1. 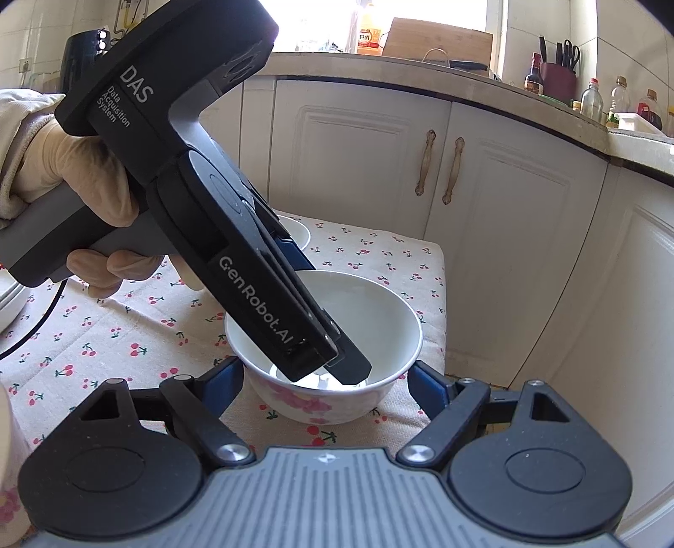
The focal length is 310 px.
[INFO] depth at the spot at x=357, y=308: 19.4 cm
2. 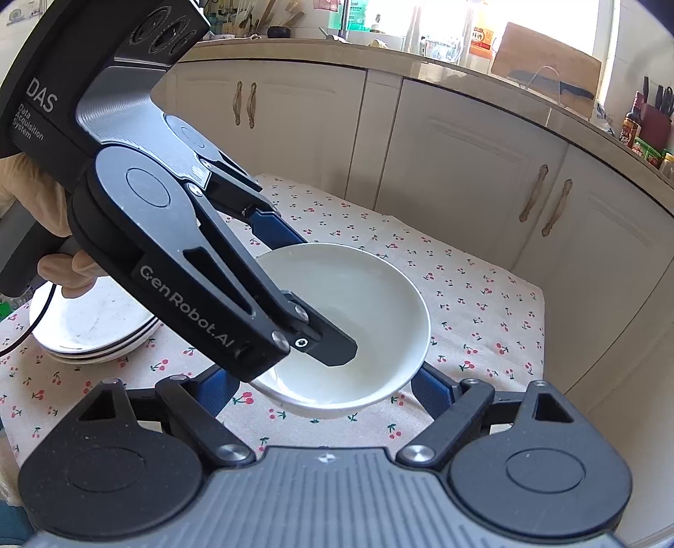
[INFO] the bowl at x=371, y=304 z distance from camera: 17.9 cm
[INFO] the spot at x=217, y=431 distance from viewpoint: 6.4 cm
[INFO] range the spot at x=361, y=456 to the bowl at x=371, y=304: 12.8 cm
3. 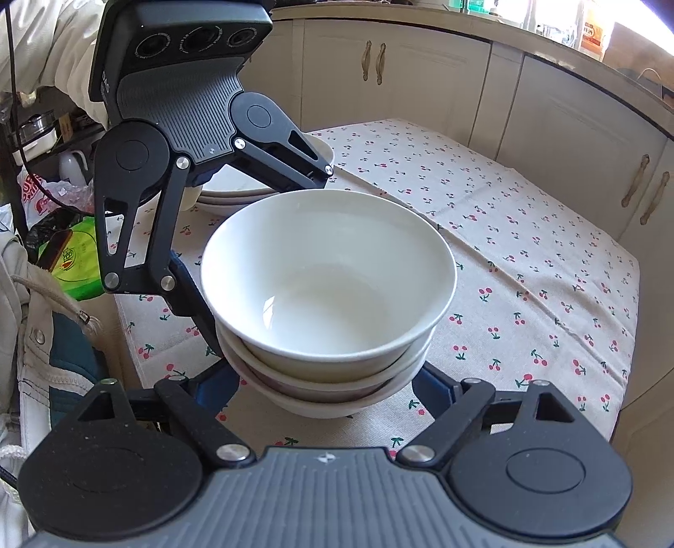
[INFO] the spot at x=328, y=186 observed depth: 35.3 cm
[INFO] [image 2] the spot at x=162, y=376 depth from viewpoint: 24.0 cm
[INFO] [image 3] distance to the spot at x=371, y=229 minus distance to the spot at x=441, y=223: -14.9 cm
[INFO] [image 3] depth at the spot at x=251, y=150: 17.2 cm
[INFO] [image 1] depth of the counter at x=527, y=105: 40.8 cm
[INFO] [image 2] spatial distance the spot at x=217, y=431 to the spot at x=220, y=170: 13.9 cm
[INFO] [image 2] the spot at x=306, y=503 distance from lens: 4.2 cm
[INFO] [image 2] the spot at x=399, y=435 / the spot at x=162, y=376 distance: 20.6 cm
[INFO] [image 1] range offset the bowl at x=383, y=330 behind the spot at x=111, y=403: 11.0 cm
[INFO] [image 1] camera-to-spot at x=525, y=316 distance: 65.1 cm
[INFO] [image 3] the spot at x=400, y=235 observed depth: 15.7 cm
